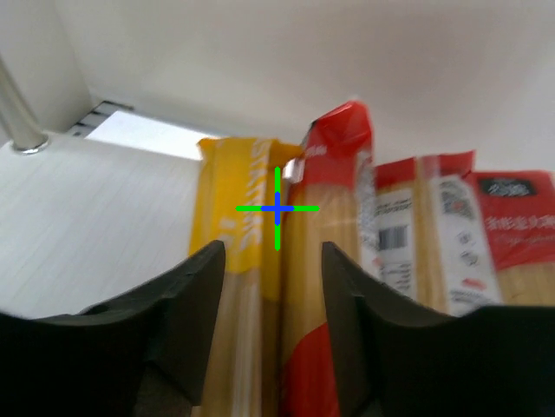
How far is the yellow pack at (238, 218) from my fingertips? About 6.3 centimeters.
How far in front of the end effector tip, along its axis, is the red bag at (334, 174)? Still 9.1 centimeters.
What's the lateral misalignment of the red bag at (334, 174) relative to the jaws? 4.0 centimeters to the right, approximately.
